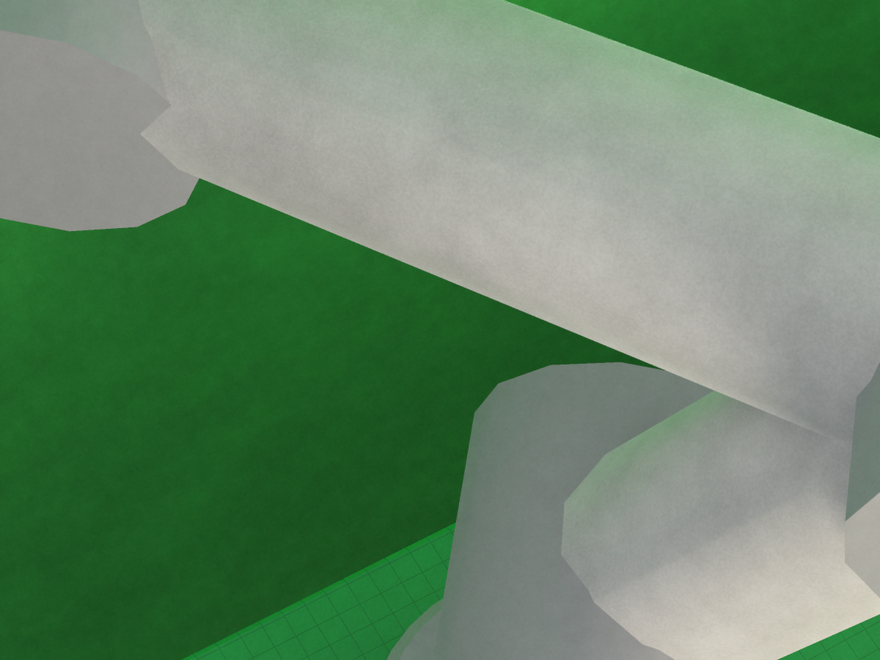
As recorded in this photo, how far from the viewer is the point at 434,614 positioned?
3.003 ft

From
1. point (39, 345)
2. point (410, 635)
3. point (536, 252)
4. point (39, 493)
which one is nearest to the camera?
point (536, 252)

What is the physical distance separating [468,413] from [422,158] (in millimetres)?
779

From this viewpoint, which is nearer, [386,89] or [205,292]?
[386,89]

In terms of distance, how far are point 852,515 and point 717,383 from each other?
0.199ft

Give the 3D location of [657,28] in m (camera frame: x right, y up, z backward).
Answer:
(0.093, 0.128, -1.209)

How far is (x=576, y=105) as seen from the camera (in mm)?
672

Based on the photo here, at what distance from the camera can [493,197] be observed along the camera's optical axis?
676mm

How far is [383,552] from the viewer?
5.109 ft

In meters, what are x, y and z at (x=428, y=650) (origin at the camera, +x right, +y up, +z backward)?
(-0.004, -0.102, -0.909)

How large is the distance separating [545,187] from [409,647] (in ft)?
0.91

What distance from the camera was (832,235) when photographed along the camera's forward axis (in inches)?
25.35

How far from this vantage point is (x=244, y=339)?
1.24m

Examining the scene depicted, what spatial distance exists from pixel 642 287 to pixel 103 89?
0.15m

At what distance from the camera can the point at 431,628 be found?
913 mm

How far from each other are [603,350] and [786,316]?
83.9 centimetres

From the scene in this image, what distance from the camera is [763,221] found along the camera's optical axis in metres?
0.65

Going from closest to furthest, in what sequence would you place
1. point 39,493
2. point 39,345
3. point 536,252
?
1. point 536,252
2. point 39,345
3. point 39,493

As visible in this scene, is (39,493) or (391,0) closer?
(391,0)

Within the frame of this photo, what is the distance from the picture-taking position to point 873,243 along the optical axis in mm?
640

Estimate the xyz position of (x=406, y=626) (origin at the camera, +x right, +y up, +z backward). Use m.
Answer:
(-0.011, -0.099, -0.950)

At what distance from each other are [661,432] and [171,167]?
145 mm
